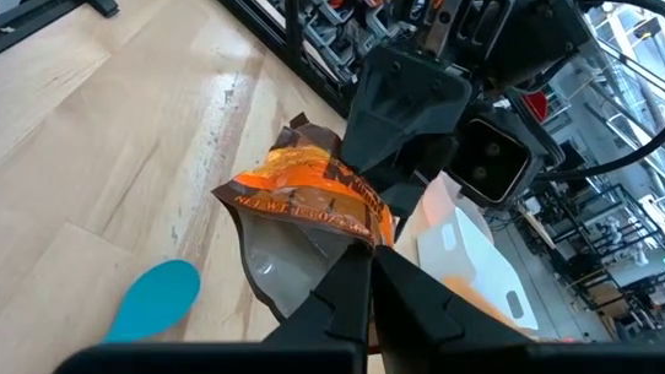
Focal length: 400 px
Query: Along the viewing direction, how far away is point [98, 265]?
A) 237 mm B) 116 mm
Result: A
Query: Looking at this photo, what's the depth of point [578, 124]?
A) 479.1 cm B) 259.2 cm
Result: A
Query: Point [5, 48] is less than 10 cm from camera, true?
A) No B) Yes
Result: A
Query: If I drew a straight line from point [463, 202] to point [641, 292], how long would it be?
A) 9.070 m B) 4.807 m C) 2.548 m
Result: B
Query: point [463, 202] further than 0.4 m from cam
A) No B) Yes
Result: B
